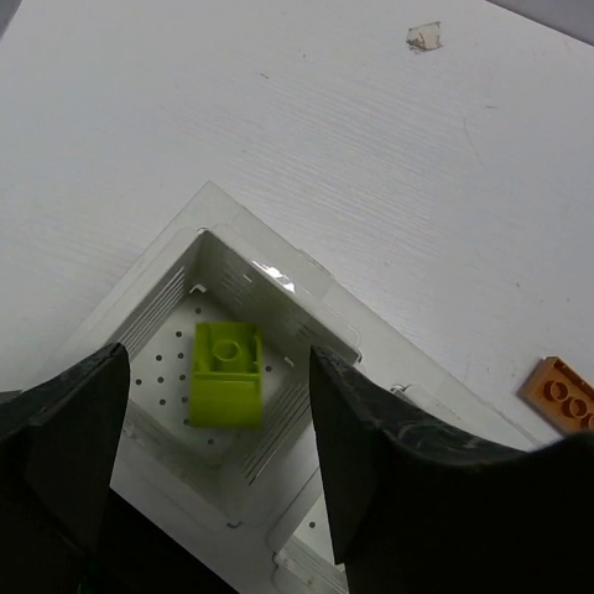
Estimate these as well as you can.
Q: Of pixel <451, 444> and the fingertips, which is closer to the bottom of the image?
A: pixel <451, 444>
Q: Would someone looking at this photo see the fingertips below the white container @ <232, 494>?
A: no
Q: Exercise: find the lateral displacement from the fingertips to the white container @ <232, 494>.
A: right by 0.5 cm
